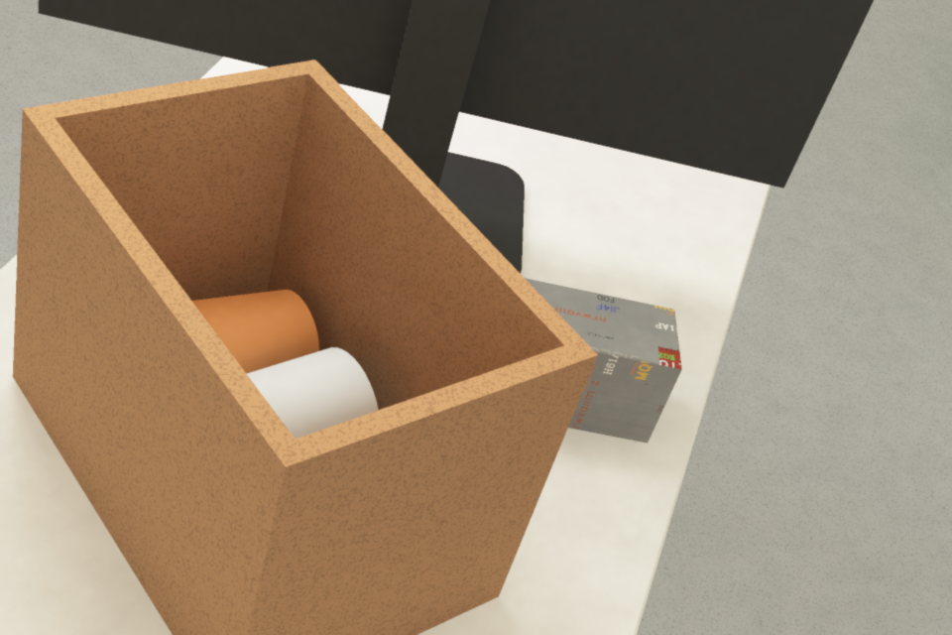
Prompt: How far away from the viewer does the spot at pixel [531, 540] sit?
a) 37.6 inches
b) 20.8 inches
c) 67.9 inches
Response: a) 37.6 inches

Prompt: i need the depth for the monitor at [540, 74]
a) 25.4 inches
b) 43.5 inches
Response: b) 43.5 inches

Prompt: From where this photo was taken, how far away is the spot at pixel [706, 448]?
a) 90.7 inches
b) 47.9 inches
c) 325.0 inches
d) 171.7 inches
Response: a) 90.7 inches

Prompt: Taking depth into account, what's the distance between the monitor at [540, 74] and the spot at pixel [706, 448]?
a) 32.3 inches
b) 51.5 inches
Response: b) 51.5 inches

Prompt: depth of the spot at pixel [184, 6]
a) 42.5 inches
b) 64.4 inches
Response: a) 42.5 inches

